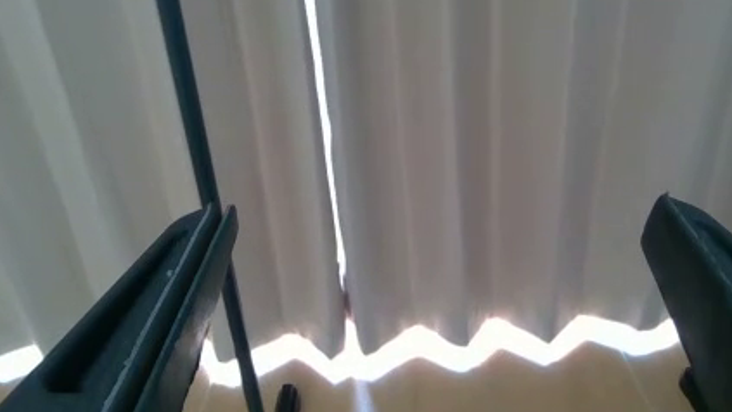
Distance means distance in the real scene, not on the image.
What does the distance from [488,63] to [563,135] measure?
0.164 metres

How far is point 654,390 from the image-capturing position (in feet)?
3.145

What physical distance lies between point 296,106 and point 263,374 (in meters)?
0.509

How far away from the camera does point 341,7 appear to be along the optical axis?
843 mm

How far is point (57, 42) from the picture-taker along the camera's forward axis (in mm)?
900

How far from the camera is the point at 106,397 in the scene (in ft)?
0.430

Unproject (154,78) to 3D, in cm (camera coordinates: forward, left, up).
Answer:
(92.0, 33.0, 19.8)

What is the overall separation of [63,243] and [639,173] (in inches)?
41.03

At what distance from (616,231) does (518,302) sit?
8.77 inches

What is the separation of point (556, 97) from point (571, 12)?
0.123 m

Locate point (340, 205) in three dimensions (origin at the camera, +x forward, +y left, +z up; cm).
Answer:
(98.2, 4.4, 0.1)

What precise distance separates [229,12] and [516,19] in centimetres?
42.9

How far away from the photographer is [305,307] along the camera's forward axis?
110.9 centimetres

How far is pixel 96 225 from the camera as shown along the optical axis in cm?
105.6

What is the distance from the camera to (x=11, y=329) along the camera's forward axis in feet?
3.819

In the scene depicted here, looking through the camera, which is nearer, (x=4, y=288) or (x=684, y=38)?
(x=684, y=38)

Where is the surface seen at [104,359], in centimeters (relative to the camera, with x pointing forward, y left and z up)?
(14.4, 6.6, -3.9)

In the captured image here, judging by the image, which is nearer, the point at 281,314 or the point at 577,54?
the point at 577,54

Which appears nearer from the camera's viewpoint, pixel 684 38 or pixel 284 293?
pixel 684 38

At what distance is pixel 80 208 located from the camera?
1.044 meters

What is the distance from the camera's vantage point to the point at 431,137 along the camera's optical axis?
36.15 inches
